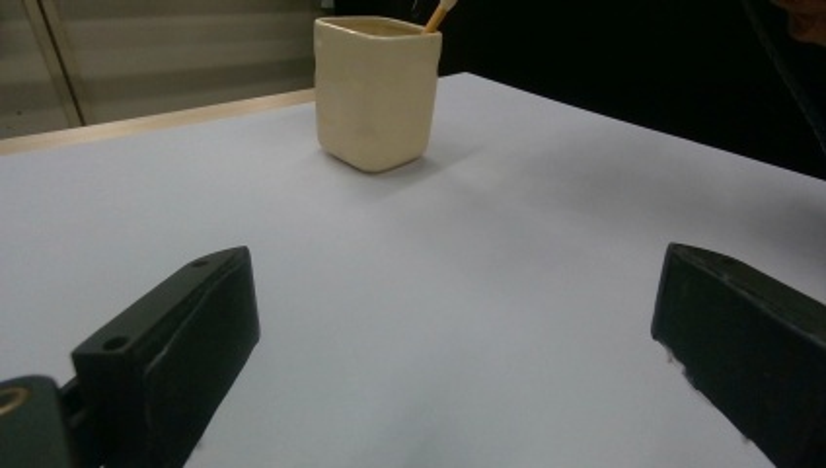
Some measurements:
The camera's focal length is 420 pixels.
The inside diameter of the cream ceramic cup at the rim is 8.3 cm.
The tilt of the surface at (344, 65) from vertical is 3°.
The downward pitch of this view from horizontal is 34°.
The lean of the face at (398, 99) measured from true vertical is 2°.
